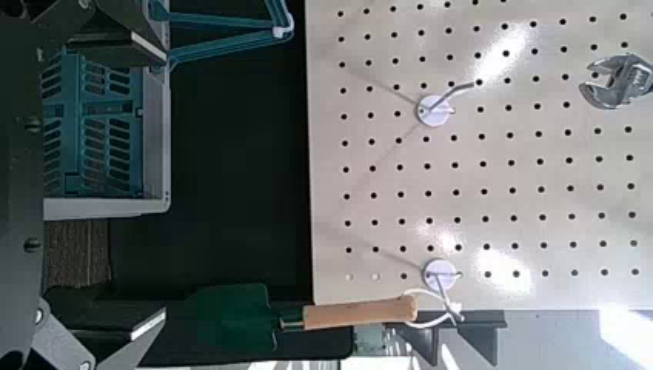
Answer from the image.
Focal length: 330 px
(1) Please compare the surface at (478, 161) and the crate located at (100, 124) and say which is nearer to the camera.
Solution: the crate located at (100, 124)
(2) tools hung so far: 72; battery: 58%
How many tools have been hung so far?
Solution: So far, 72 tools have been hung.
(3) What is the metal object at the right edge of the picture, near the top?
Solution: An adjustable wrench
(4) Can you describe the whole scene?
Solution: A pale pegboard with rows of dark holes fills much of the right side, with two hooks on round white mounts and a metal tool at its edge. A wooden-handled garden trowel with a green blade lies along the bottom, with a white cord loop at the end of its handle. On the left are a teal slotted basket and parts of a dark gripper, next to a black surface.
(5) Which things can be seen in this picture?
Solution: Pegboard, hooks, garden trowel, adjustable wrench, teal basket, gripper parts
